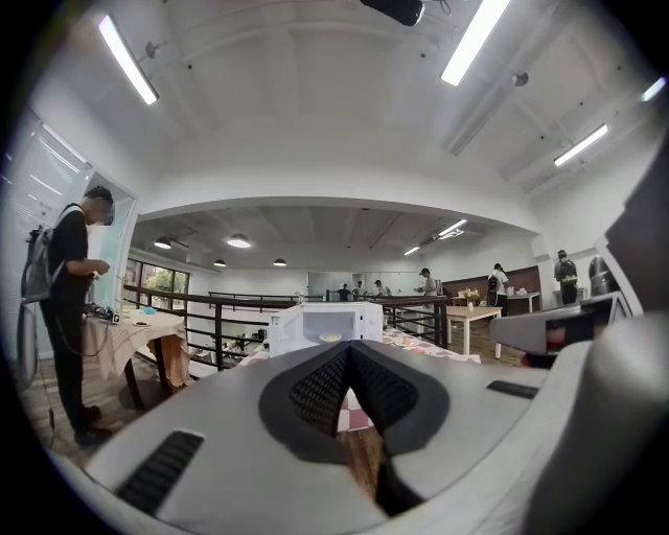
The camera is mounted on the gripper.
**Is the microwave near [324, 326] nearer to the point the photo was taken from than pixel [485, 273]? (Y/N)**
Y

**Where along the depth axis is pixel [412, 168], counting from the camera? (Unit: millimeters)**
1815 millimeters

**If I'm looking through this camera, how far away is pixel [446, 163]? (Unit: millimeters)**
1871 millimeters

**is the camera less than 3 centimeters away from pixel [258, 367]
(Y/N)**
N

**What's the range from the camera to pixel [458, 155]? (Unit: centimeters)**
189.5 centimeters

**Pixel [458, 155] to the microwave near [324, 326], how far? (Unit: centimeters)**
307.5 centimeters

